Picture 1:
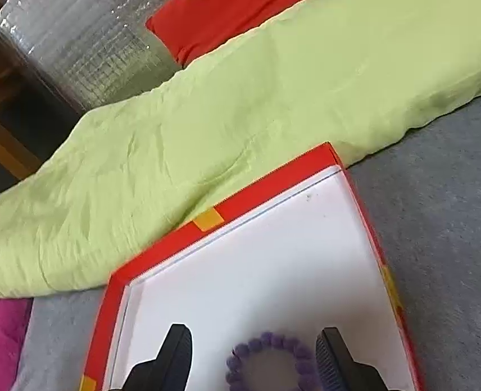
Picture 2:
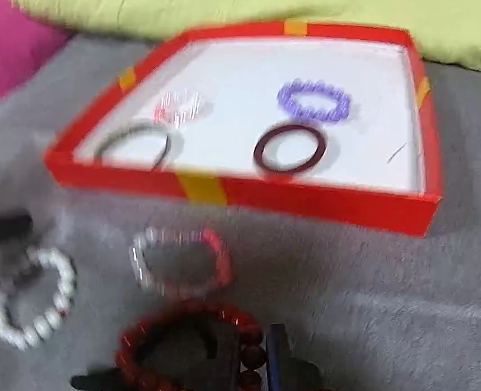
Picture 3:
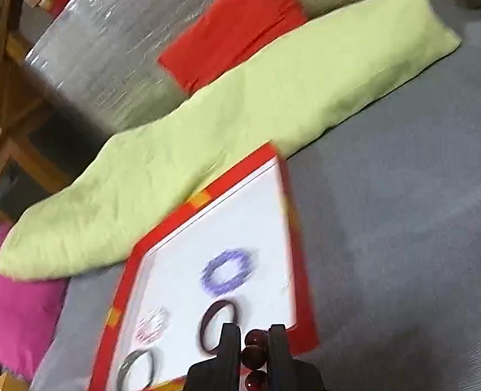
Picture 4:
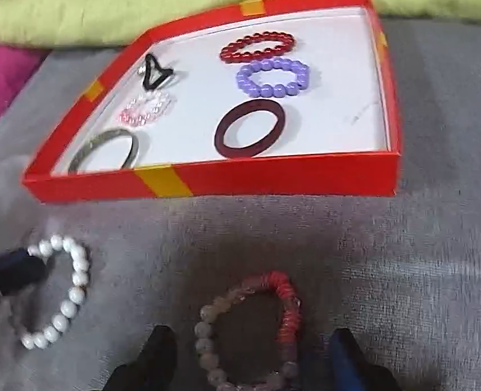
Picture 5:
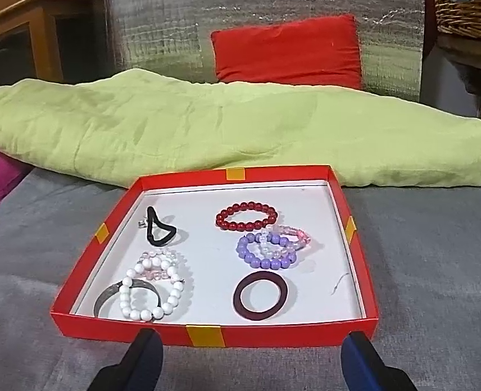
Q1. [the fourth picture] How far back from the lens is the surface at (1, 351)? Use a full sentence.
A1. The surface at (1, 351) has a depth from the camera of 167 millimetres.

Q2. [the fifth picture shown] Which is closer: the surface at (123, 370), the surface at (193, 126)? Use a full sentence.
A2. When the surface at (123, 370) and the surface at (193, 126) are compared by distance to the camera, the closer is the surface at (123, 370).

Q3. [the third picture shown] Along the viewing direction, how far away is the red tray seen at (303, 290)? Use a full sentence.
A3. The estimated depth of the red tray seen at (303, 290) from the camera is 231 millimetres.

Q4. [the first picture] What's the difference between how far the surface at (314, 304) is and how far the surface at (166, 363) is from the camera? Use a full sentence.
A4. From the camera, the surface at (314, 304) is more distant than the surface at (166, 363) by 108 millimetres.

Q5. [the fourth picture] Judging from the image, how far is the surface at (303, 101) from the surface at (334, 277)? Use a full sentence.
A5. The direct distance between the surface at (303, 101) and the surface at (334, 277) works out to 133 millimetres.

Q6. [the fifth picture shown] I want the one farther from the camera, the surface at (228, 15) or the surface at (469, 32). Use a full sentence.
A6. Of the pair the surface at (228, 15) and the surface at (469, 32), the one farther out is the surface at (228, 15).

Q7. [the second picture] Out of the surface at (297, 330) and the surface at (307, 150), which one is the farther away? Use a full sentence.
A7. Of the two, the surface at (297, 330) and the surface at (307, 150), the farther is the surface at (307, 150).

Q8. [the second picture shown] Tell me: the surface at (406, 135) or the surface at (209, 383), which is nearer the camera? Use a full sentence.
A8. Looking at the surface at (406, 135) and the surface at (209, 383), what sits nearer the lens is the surface at (209, 383).

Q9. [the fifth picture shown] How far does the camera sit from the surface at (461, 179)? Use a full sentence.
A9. The distance from the camera to the surface at (461, 179) is 441 millimetres.

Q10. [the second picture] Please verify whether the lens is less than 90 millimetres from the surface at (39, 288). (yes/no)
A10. No

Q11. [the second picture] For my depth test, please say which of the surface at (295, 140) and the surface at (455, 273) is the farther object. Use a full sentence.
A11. Between the surface at (295, 140) and the surface at (455, 273), the one lying at greater depth is the surface at (295, 140).

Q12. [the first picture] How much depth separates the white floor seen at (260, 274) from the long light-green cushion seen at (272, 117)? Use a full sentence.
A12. The long light-green cushion seen at (272, 117) is more remote from the camera than the white floor seen at (260, 274) by 59 millimetres.

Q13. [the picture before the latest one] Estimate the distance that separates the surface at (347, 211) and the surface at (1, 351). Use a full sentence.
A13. The direct distance between the surface at (347, 211) and the surface at (1, 351) works out to 228 millimetres.

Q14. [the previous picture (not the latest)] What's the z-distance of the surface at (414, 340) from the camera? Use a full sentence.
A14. The distance from the camera to the surface at (414, 340) comes out to 114 millimetres.

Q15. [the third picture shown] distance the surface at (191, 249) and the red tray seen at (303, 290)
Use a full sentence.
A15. The distance from the surface at (191, 249) to the red tray seen at (303, 290) is 210 millimetres.

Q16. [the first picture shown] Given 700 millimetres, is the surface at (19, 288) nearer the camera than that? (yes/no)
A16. Yes

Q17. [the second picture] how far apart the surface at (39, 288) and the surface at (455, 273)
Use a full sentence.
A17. Between the surface at (39, 288) and the surface at (455, 273), the distance is 236 millimetres.

